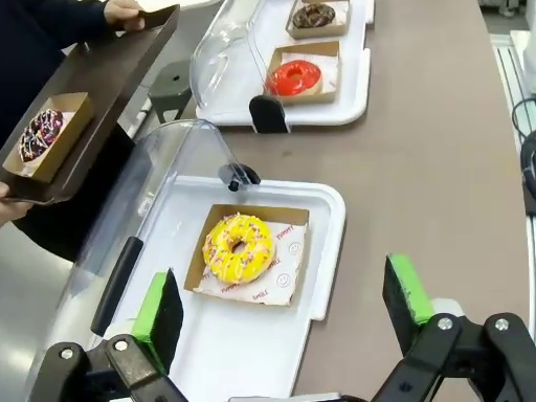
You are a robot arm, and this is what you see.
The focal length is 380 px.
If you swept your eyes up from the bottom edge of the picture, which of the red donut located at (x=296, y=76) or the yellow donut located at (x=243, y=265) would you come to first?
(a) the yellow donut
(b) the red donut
(a) the yellow donut
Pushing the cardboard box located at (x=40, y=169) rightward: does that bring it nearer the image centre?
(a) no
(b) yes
(b) yes
